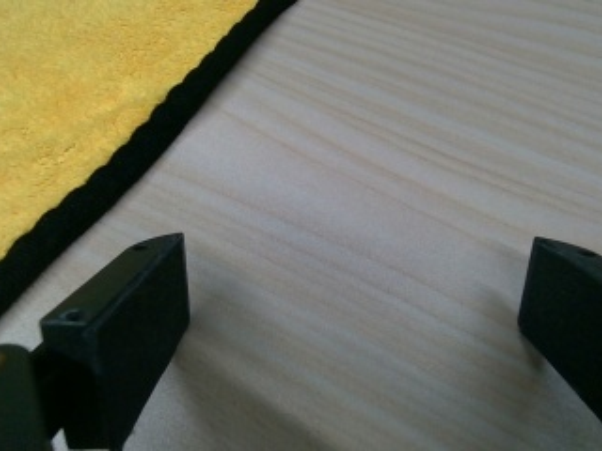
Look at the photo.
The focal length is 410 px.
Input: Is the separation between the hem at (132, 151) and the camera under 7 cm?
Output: no
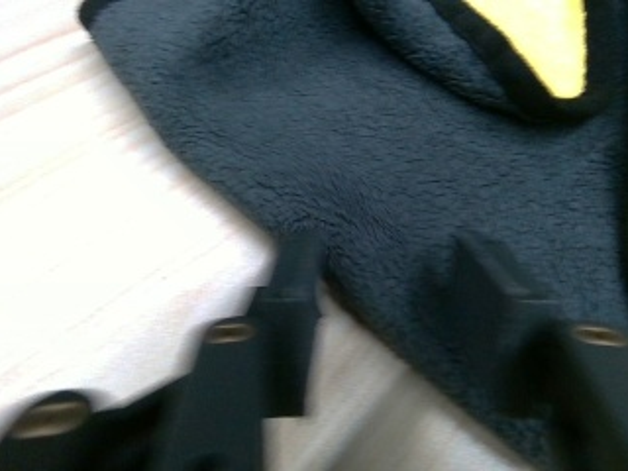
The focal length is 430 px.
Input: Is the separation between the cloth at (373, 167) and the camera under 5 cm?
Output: no
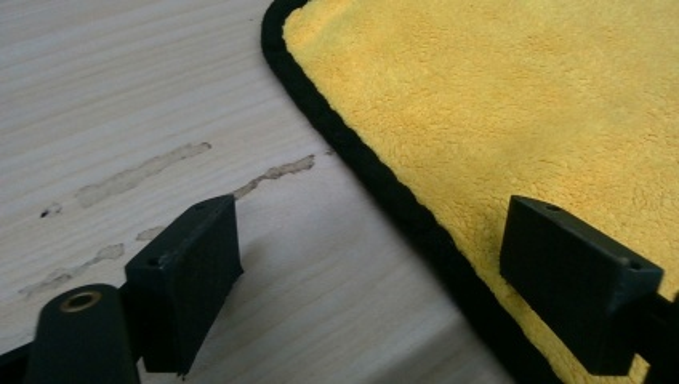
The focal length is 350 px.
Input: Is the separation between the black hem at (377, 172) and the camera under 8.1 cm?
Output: no
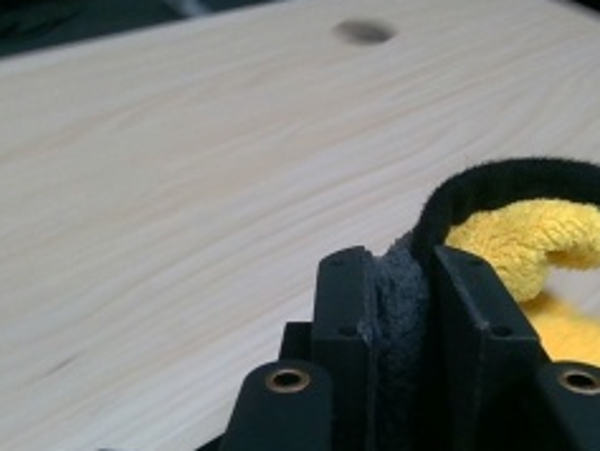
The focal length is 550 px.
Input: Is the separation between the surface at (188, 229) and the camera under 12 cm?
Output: no
